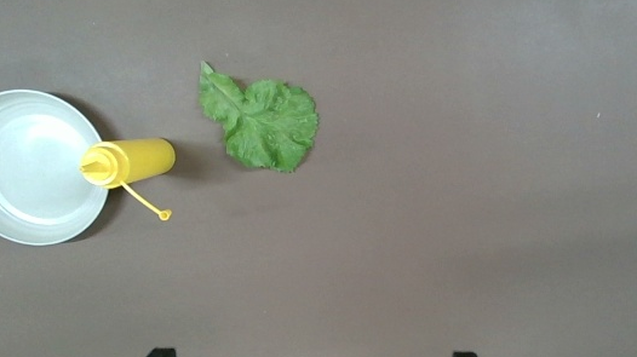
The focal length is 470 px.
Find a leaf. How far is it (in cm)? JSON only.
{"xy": [269, 122], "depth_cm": 59.4}
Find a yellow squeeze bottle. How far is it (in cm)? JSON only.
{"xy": [110, 165], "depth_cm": 45.9}
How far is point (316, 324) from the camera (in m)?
0.648
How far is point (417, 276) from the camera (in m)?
0.637
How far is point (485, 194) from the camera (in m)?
0.619
